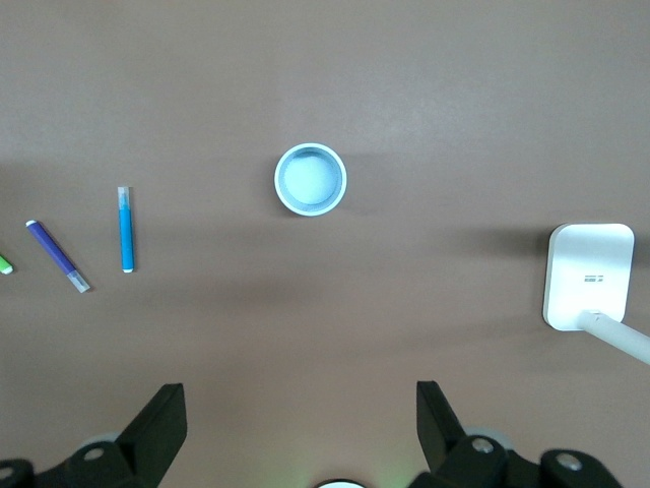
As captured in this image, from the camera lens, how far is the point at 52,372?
650 mm

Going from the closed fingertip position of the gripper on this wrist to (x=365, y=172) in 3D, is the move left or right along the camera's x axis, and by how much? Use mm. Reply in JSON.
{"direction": "right", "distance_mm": 66}

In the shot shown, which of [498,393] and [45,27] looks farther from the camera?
[498,393]

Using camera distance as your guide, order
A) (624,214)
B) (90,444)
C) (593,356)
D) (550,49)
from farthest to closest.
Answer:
(593,356) → (624,214) → (550,49) → (90,444)

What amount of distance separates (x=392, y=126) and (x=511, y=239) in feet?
0.820

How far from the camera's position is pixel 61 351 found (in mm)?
642

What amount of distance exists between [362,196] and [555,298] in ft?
1.104

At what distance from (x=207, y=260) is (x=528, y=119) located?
20.52 inches

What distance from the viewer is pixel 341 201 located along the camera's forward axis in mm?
591

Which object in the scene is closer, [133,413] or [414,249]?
[414,249]

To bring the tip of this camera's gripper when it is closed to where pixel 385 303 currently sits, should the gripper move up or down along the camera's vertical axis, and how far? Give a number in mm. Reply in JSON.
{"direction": "down", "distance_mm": 31}

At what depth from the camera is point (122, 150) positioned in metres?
0.578

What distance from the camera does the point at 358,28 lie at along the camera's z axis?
54.2cm

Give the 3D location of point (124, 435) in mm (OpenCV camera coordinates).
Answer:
(-60, 56, 115)

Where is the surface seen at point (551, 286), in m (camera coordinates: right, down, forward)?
(0.344, 0.062, 0.598)

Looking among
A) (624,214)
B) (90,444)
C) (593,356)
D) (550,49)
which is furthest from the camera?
(593,356)

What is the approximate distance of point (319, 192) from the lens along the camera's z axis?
57.8cm

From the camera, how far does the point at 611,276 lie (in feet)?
1.944

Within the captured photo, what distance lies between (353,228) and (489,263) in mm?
217

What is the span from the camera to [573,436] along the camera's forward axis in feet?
2.182

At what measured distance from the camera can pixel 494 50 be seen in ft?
1.792

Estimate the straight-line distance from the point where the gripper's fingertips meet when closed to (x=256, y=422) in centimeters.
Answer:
56.7

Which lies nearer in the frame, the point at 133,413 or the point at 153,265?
the point at 153,265

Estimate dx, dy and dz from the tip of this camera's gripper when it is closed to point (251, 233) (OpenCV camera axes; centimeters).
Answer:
(-10.5, -7.8, 43.7)

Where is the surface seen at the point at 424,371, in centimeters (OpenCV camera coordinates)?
(15.9, 20.7, 64.4)

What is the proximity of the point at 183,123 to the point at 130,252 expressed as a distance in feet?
0.695

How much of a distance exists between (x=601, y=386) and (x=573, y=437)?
102mm
